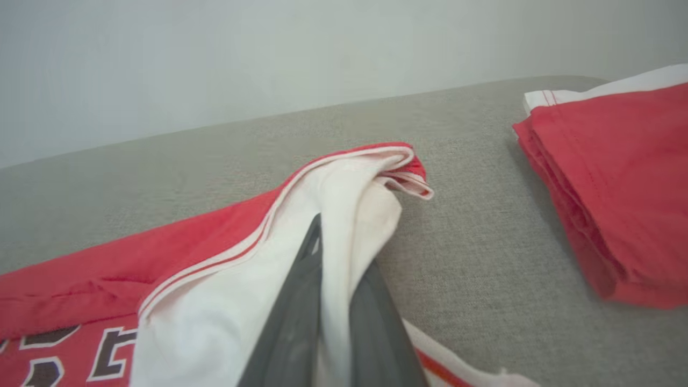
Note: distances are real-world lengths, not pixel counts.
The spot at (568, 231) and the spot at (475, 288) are 0.060 m apart.
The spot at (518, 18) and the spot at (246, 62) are 0.453 m apart.
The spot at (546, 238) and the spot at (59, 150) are 0.887 m apart.
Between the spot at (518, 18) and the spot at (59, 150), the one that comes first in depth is the spot at (518, 18).
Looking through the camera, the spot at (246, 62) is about 0.460 m away.
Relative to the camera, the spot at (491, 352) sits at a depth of 0.113 m.
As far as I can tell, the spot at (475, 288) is 0.133 m from the camera.
